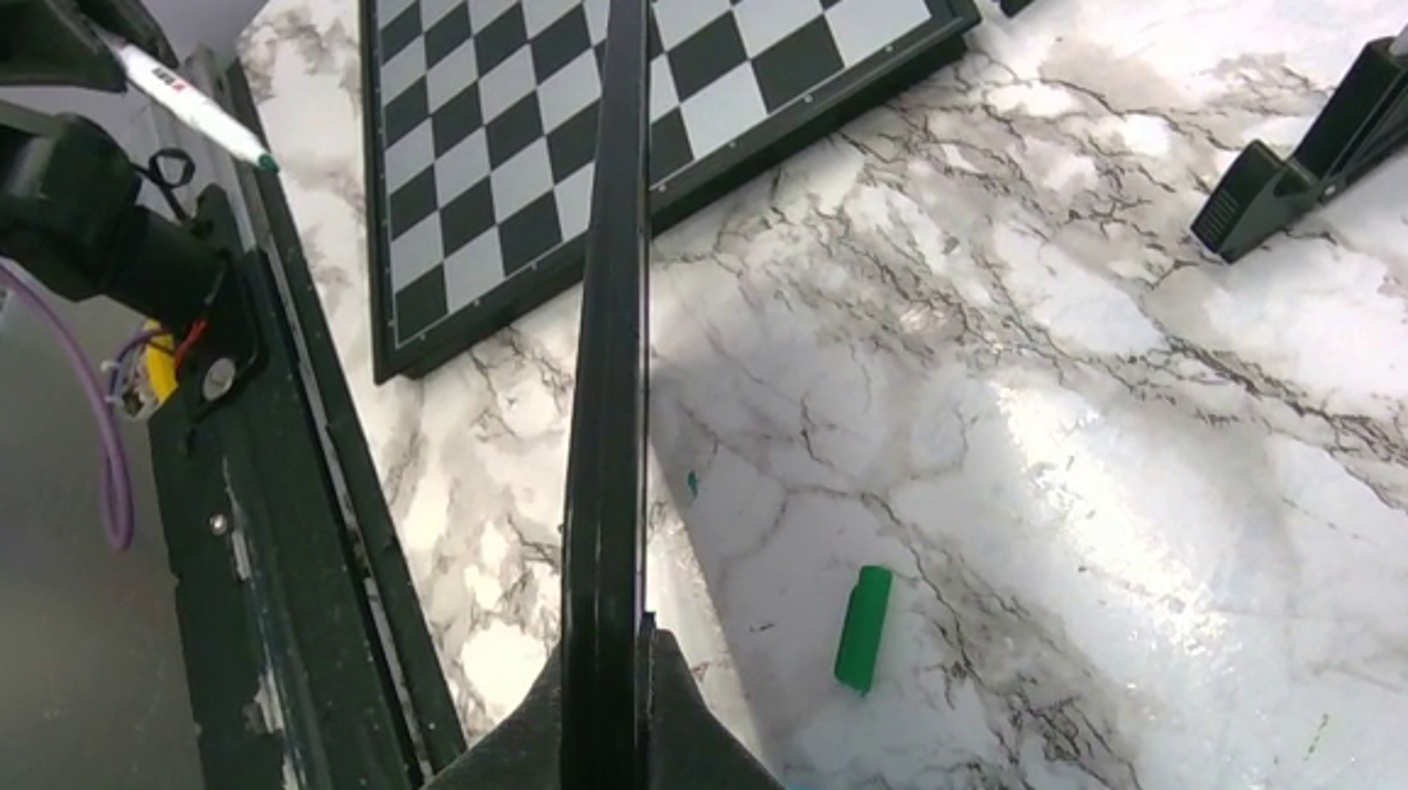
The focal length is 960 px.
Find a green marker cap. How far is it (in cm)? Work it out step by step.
Location: (862, 627)
Edges: (850, 689), (876, 567)
Span in the image = sqrt((876 - 850)**2 + (689 - 567)**2) = 125 px
Physical span ~ 4.2 cm
Distance from the camera = focal length * physical span / span in the image = 960 * 4.2 / 125 = 32.3 cm
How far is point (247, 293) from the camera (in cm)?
60.5
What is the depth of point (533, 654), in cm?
40.0
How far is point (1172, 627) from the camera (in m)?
0.28
